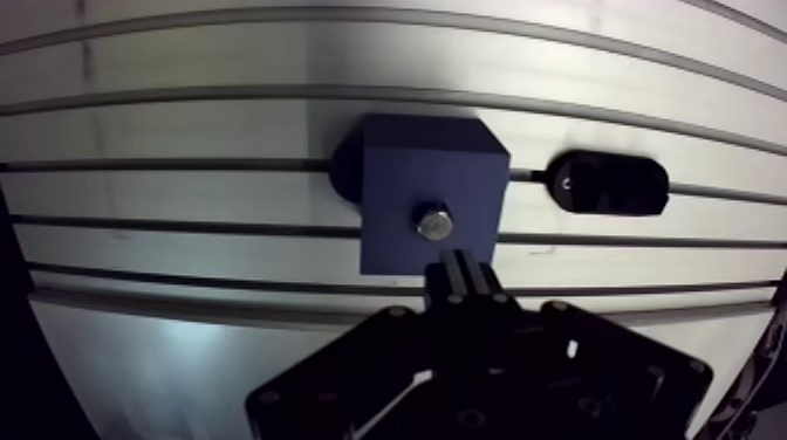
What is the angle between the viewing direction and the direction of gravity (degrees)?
28

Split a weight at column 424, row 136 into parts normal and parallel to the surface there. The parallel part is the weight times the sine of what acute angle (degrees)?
90

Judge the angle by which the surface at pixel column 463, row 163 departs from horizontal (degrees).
2

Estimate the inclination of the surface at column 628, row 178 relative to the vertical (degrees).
54

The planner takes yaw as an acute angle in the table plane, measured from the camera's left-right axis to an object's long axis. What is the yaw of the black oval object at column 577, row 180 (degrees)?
1

